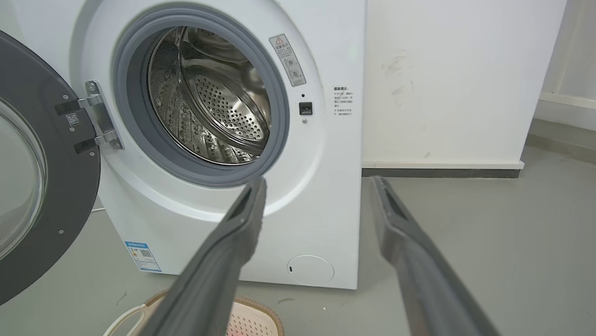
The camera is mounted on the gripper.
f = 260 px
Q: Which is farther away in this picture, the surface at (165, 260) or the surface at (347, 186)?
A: The surface at (165, 260).
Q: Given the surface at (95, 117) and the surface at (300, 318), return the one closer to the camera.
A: The surface at (95, 117).
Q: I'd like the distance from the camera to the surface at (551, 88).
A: 126.2 cm.
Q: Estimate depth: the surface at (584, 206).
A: 83.6 cm.
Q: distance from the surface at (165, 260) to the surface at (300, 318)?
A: 38.4 cm.
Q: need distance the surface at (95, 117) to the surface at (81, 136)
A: 4.5 cm.
